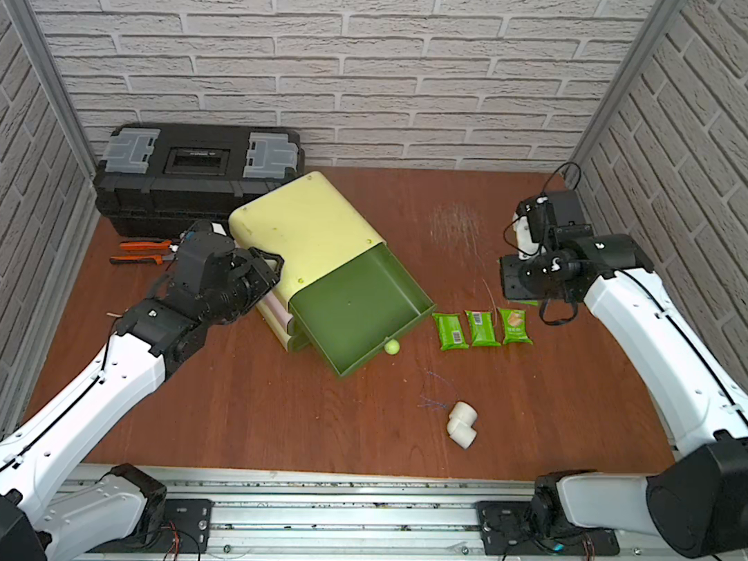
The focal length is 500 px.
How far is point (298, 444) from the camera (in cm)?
83.8
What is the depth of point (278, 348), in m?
0.933
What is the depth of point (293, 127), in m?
1.167
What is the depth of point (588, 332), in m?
0.973
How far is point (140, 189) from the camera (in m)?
0.971
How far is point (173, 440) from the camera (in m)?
0.838
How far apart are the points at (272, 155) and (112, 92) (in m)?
0.396
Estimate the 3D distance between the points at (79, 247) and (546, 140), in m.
1.112
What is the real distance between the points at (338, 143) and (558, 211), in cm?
65.8
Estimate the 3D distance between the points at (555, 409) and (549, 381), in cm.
5.4
